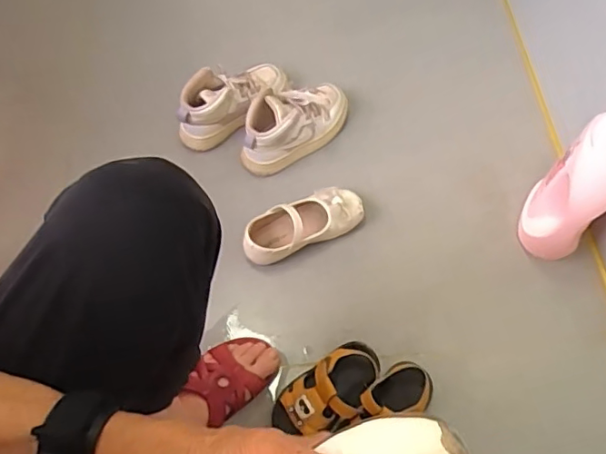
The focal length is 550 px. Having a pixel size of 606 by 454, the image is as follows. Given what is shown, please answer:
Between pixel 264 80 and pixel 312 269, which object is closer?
pixel 312 269

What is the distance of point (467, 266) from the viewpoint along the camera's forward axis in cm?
81.5

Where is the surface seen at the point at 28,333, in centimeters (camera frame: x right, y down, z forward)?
(-18.1, 7.0, 36.2)

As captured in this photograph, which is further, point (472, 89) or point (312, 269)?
point (472, 89)

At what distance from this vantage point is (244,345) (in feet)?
2.400

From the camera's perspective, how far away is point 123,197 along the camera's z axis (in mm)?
376

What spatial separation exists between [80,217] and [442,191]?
24.11 inches

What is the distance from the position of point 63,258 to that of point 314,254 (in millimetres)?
479

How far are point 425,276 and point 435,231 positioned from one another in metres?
0.075

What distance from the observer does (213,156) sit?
0.882 meters

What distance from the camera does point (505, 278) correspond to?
2.649 ft

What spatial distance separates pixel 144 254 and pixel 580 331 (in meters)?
0.634

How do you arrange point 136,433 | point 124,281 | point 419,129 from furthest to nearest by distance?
1. point 419,129
2. point 124,281
3. point 136,433

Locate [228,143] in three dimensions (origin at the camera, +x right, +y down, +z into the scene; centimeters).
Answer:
(-12.0, -13.4, 88.7)

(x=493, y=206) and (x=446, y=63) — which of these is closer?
(x=493, y=206)

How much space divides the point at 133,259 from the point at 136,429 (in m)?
0.112

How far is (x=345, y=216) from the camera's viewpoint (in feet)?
2.610

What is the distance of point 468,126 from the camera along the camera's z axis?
90.4 cm

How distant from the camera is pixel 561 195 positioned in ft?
2.339

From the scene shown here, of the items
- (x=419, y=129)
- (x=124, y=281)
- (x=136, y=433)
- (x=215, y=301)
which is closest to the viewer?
(x=136, y=433)

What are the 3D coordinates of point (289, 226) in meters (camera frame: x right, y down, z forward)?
(-0.020, -0.001, 0.815)

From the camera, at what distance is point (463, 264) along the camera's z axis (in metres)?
0.817

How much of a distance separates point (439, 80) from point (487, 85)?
0.303 ft
